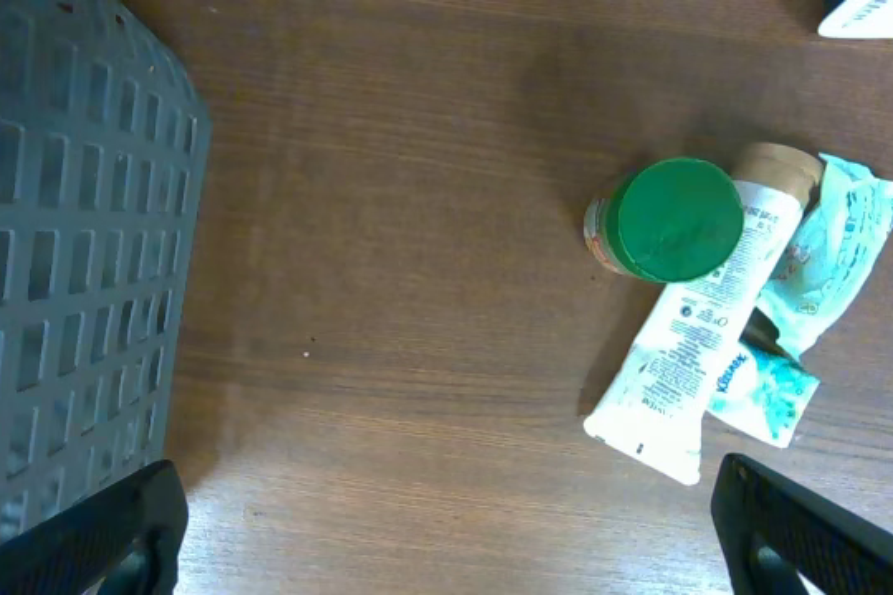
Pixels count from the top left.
**Does the end effector have to travel left to line up with the grey basket seen at (66, 126)?**
Yes.

**how far r the fingers from the packet seen at (824, 266)**
32 cm.

**Left or right of the gripper: the green-lidded jar seen at (662, 228)?**
Right.

**From the wrist camera's point of view, how high or low is the grey basket seen at (66, 126) relative to the gripper's aim?**
Up by 4 cm.

